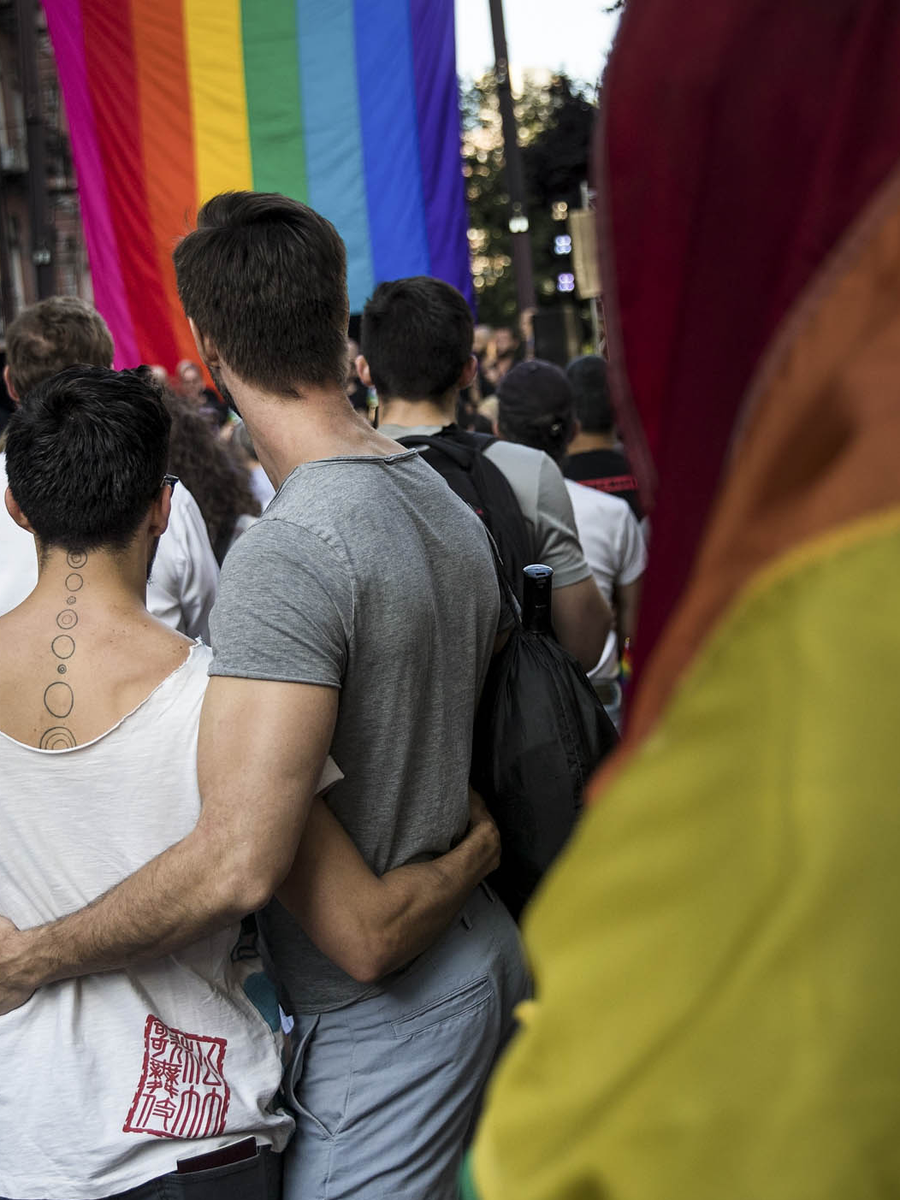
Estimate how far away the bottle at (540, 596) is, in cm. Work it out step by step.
Opposite edges: (536, 563), (538, 633)
Actual span ≈ 12.6 cm
Apparent span = √((538 - 536)² + (633 - 563)²) = 70 px
Focal length ≈ 1510 px
Distance = focal length · actual span / apparent span = 1510 · 12.6 / 70 = 271.8 cm
